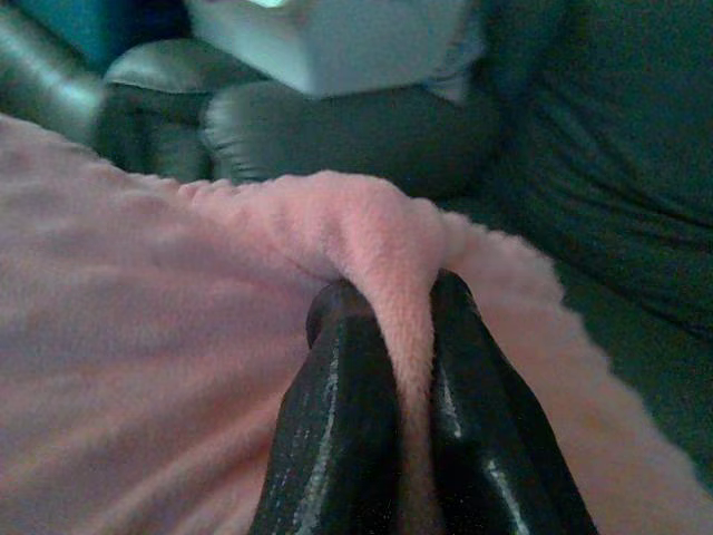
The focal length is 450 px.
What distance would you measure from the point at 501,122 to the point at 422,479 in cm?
91.7

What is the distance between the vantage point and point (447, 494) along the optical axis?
0.199ft

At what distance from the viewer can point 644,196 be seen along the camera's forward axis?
72.5 centimetres

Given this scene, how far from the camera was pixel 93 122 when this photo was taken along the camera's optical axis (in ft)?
2.659

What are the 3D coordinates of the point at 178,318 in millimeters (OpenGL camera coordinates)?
(-39, -12, -100)

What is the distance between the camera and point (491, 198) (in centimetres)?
87.8

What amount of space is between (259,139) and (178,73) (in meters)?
0.213

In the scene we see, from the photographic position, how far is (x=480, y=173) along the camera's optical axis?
0.893m

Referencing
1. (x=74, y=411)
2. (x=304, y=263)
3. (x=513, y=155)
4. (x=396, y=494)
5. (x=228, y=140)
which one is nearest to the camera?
(x=396, y=494)

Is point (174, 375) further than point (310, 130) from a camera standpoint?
No

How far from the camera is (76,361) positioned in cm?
8.8

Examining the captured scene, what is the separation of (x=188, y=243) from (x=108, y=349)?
0.033m

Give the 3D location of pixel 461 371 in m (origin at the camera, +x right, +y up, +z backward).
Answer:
(0.015, -0.015, -0.063)

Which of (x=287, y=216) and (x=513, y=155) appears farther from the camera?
(x=513, y=155)

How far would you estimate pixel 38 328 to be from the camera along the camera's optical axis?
0.090 metres

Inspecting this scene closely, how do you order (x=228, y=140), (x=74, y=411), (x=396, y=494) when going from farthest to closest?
(x=228, y=140), (x=74, y=411), (x=396, y=494)

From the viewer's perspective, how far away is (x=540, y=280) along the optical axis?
0.149 metres

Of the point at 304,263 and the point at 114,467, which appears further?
the point at 304,263

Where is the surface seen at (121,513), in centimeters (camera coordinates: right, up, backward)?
(-3.8, -4.0, -7.3)

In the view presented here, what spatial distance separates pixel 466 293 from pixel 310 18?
1.859 ft

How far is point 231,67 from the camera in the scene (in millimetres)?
661

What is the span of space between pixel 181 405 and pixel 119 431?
1.1 cm
